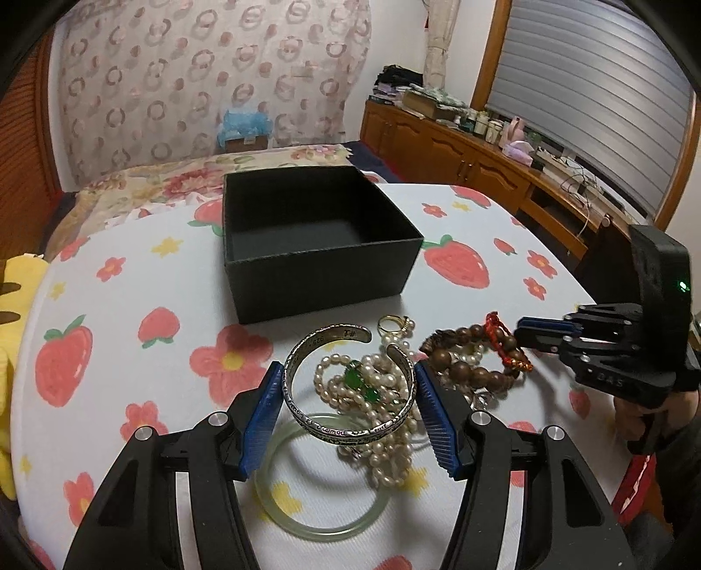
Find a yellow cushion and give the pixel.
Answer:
(13, 307)

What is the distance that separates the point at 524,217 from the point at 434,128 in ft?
2.55

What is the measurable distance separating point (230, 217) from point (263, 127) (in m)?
1.83

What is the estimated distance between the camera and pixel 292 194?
240mm

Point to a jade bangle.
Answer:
[316, 522]

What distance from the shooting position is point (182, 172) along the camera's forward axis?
91.8cm

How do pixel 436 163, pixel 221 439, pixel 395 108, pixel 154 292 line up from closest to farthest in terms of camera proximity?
pixel 221 439 < pixel 154 292 < pixel 436 163 < pixel 395 108

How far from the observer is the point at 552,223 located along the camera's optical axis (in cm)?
94.9

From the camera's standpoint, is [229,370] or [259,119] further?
[259,119]

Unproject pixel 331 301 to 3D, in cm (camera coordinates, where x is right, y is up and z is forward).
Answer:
(-1.3, -0.3, 18.9)

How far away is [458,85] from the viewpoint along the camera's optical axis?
144.2 cm

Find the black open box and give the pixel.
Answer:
(316,246)

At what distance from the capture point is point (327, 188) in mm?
250

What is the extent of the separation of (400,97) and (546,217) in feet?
4.46

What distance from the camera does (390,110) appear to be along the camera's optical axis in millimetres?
1646

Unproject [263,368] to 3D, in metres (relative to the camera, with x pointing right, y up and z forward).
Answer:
(-0.053, -0.043, 0.156)

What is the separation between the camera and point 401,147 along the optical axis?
5.496 feet

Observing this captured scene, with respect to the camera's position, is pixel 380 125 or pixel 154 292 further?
pixel 380 125

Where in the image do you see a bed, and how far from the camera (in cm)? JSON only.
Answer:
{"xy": [175, 184], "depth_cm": 85.3}

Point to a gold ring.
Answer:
(392, 325)

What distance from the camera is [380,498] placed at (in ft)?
0.38

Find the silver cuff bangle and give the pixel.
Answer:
(346, 428)

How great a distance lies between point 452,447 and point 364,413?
75 millimetres
